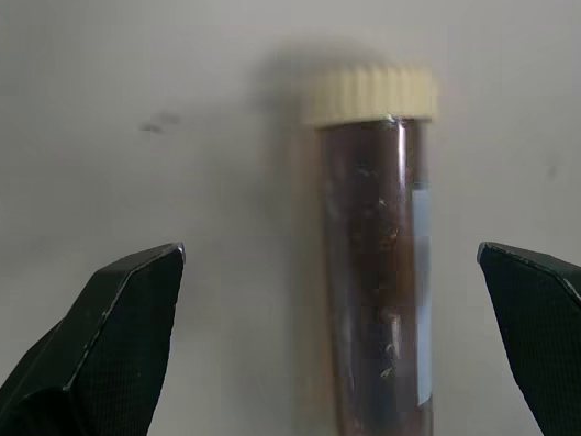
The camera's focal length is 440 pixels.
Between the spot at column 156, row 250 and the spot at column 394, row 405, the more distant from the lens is the spot at column 394, row 405.
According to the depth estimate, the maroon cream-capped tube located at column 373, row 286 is 4.5 inches from the camera.
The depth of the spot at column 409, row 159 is 4.4 inches.
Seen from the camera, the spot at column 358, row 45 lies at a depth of 5.1 inches.
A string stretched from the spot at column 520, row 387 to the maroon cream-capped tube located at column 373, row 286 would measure 1.6 inches.
